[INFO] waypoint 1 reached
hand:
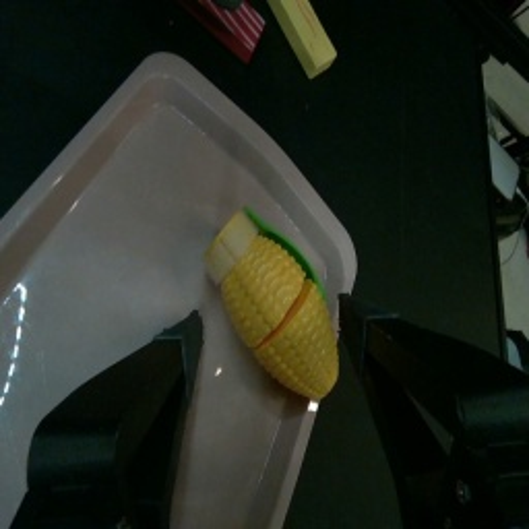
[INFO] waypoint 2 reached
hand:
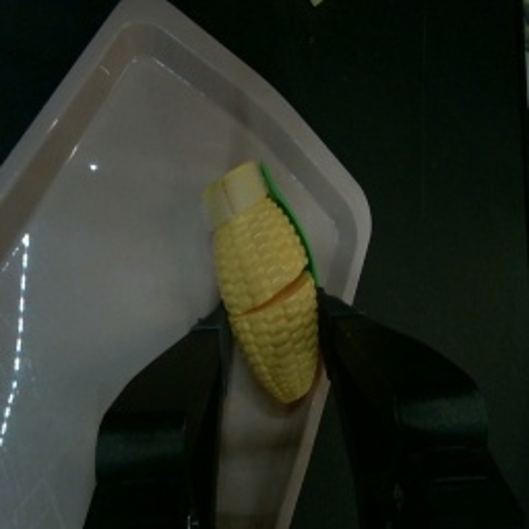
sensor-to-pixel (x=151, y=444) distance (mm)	69
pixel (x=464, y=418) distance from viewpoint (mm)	72
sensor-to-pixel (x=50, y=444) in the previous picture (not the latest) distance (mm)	68
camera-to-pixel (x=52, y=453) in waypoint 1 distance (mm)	68
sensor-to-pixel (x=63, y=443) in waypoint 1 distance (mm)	69
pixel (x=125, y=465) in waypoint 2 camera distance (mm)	68
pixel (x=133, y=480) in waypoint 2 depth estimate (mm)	69
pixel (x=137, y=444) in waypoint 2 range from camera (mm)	69
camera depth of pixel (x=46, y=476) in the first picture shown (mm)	68
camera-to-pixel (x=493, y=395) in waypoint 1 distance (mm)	73
